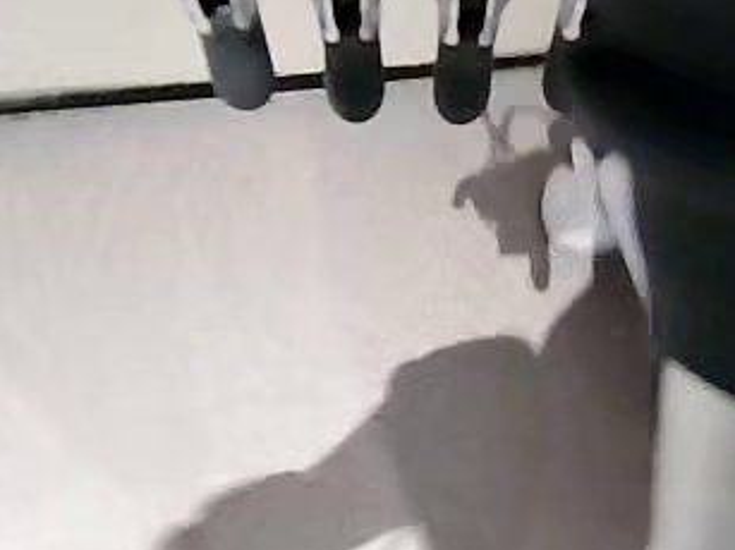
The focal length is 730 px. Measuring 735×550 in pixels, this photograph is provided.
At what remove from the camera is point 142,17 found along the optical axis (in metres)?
0.623

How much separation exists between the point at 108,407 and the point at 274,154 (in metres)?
0.280

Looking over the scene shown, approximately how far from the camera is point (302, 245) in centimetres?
68.5

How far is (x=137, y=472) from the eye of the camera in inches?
22.64

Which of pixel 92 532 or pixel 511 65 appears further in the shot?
pixel 511 65

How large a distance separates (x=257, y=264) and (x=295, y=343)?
0.269ft

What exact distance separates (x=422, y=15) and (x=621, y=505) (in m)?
0.469

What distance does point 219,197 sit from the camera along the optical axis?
2.271ft

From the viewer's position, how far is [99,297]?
2.079ft

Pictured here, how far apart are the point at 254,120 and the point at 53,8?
19.1cm

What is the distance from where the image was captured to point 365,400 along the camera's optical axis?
2.063 feet

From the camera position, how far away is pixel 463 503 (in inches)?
23.75

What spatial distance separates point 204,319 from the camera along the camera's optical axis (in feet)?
2.099

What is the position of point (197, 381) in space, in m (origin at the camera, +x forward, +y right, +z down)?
(0.614, -0.141, 0.089)

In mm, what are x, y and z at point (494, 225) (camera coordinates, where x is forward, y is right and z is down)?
(723, 125, -48)

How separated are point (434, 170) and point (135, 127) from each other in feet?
0.922

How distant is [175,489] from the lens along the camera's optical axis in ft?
1.882

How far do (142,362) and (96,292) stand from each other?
0.073 meters

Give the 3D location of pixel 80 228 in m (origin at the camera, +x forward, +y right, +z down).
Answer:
(0.658, -0.245, -0.038)
